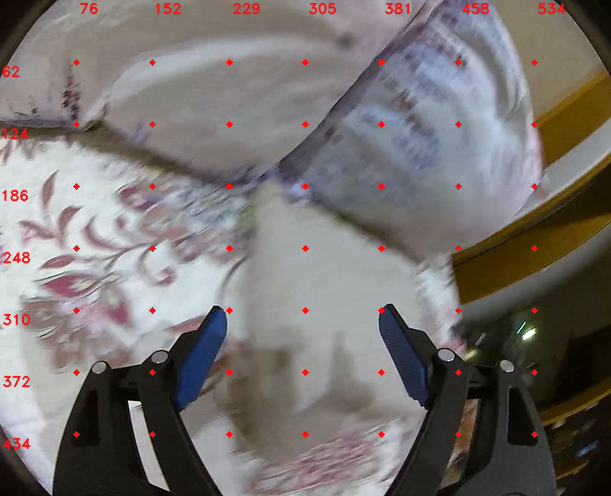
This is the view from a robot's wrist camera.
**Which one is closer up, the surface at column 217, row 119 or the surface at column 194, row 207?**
surface at column 217, row 119

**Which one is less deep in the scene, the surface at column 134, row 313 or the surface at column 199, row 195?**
surface at column 134, row 313

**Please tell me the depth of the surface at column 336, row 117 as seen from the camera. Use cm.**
19.4

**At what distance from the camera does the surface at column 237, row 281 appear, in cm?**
19.6

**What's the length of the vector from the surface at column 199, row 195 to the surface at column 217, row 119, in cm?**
7.9

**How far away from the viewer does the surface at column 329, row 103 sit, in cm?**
18.4

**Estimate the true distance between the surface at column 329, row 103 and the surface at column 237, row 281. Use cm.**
18.2

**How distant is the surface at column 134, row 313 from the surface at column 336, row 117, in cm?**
23.9

